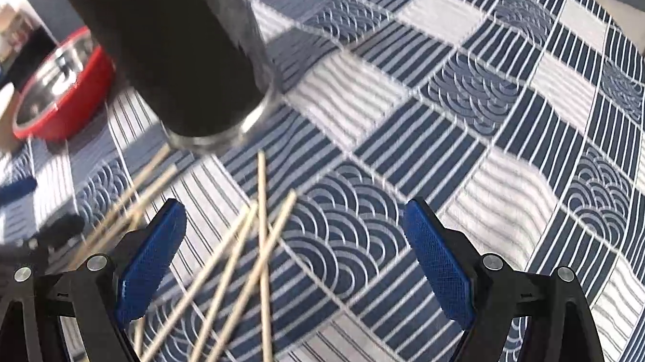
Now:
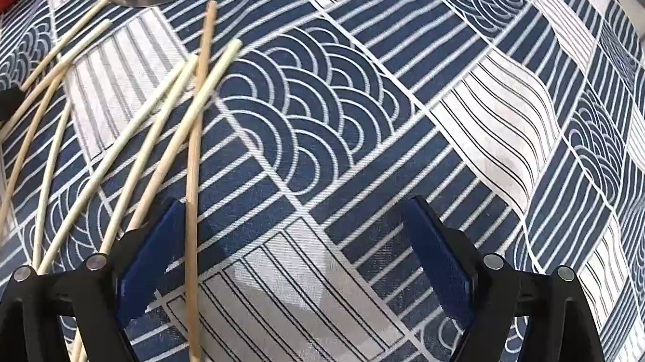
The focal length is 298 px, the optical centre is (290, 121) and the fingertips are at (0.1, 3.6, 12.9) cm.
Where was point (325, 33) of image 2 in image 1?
[352, 174]
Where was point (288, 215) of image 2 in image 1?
[335, 311]
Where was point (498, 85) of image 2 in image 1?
[495, 183]
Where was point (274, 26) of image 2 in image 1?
[311, 172]
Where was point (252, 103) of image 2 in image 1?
[302, 236]
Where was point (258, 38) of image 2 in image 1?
[301, 183]
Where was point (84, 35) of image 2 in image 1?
[156, 178]
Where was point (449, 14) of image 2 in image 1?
[451, 128]
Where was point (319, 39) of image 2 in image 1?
[348, 180]
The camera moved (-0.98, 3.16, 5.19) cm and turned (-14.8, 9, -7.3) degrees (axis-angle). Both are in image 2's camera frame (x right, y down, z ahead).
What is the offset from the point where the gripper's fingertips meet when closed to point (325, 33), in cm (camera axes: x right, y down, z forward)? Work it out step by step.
In image 1: (352, 174)
Lens distortion: too large to triangulate
Depth by eye ≈ 15.0 cm
Right of the camera ≈ 1.8 cm
Down from the camera ≈ -4.6 cm
From the fingertips = (right, down, depth) − fingertips = (1.8, -4.6, 15.0) − (0.1, 3.6, 12.9) = (1.7, -8.2, 2.1) cm
Would the fingertips close on that exact spot? no
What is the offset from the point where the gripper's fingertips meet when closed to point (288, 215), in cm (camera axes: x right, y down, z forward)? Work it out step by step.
In image 1: (335, 311)
Lens distortion: too large to triangulate
Depth by eye ≈ 11.7 cm
Right of the camera = (x − centre x) × depth / focal length = (288 − 290) × 11.7 / 298 = -0.1 cm
Down from the camera = (y − centre y) × depth / focal length = (215 − 121) × 11.7 / 298 = 3.7 cm
From the fingertips = (right, down, depth) − fingertips = (-0.1, 3.7, 11.7) − (0.1, 3.6, 12.9) = (-0.2, 0.1, -1.2) cm
Would the fingertips close on that exact spot? yes
